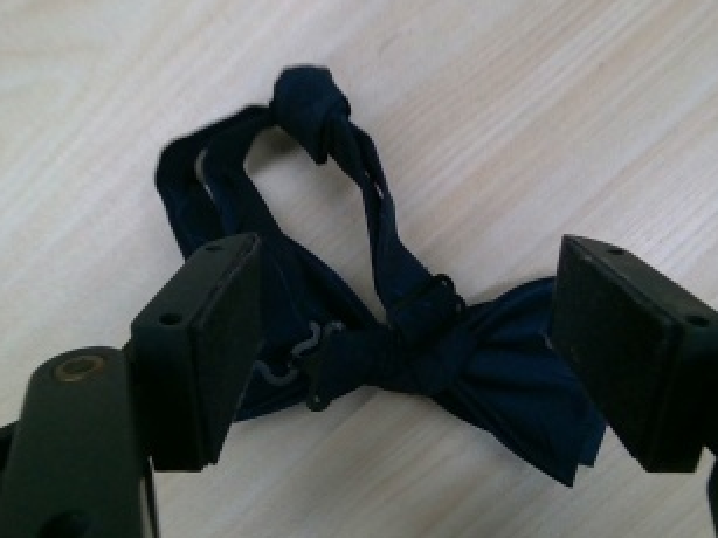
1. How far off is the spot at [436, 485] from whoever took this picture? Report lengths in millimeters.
about 142mm
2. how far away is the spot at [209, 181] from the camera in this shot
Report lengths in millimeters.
about 135mm
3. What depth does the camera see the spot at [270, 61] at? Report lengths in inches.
about 5.9in
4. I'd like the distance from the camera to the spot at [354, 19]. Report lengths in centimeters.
about 14.9cm
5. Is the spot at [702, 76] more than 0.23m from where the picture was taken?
no
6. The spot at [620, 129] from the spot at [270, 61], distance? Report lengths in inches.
about 4.1in
